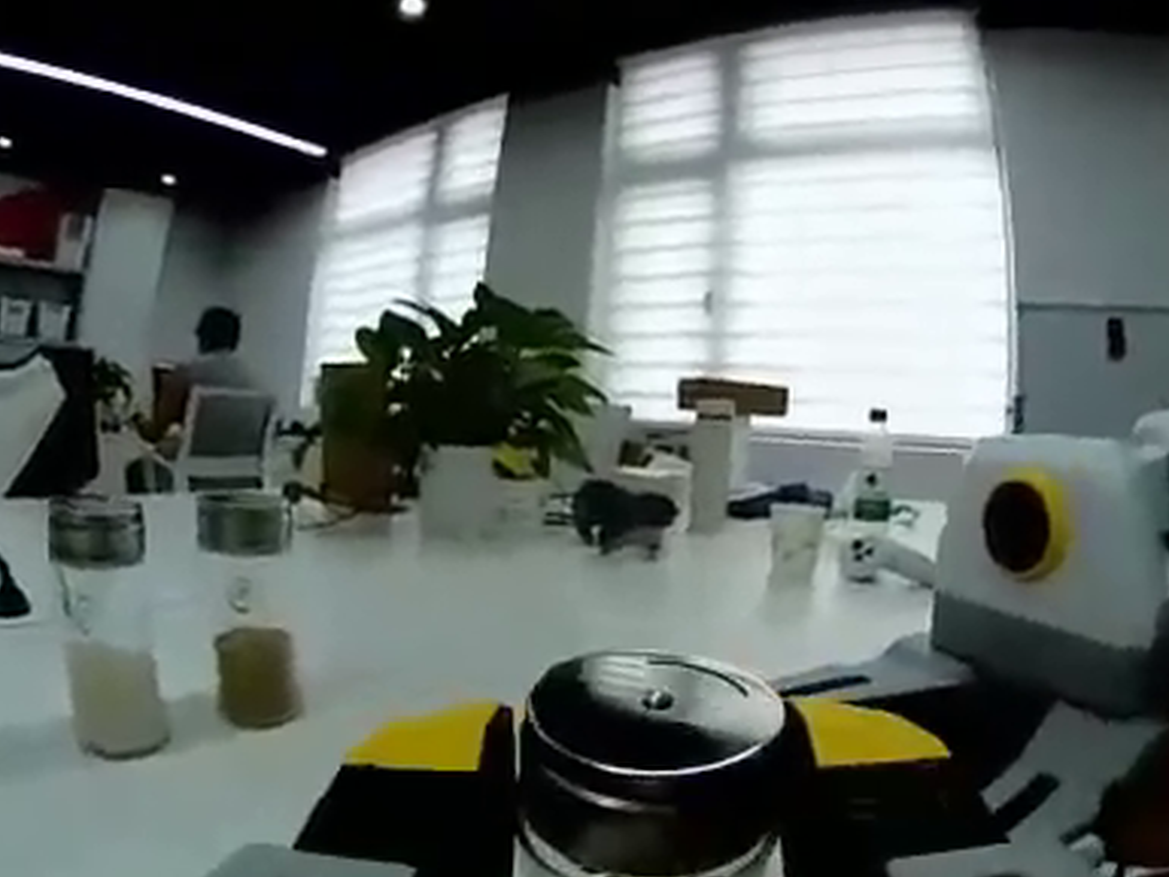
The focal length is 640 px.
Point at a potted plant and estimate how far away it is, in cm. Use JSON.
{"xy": [456, 386], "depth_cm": 87.8}
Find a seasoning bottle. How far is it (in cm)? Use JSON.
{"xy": [648, 811], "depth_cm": 8.3}
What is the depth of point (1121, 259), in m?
1.666
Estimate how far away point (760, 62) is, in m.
2.417
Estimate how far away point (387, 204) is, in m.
3.549
